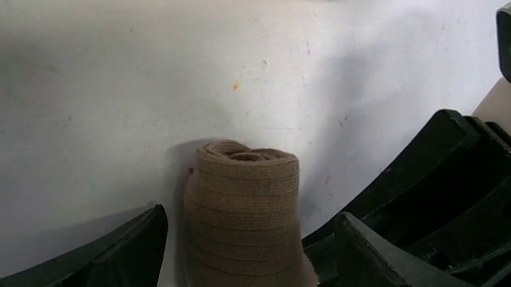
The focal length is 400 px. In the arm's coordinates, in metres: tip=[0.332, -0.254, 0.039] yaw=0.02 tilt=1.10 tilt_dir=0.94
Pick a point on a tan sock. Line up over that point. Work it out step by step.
Tan sock: pixel (250, 275)
Going straight down, the gripper lands at: (248, 219)
Gap right in the image ≈ -0.008 m
Gap up in the image ≈ -0.017 m
Image right, in the arm's axes = (cos(yaw), sin(yaw)) = (cos(0.02), sin(0.02)) = (1.000, 0.020)
Image up, in the arm's axes = (-sin(yaw), cos(yaw)) = (-0.020, 1.000)
Move = gap right × image right + gap up × image up = -0.008 × (1.000, 0.020) + (-0.017) × (-0.020, 1.000) = (-0.008, -0.017) m
New position = tip + move = (0.332, -0.254) + (-0.008, -0.017) = (0.324, -0.271) m
Distance to move = √((-0.008)² + (-0.017)²) = 0.019 m
Lined up to begin with (within 0.02 m)? 0.019 < 0.02, so yes
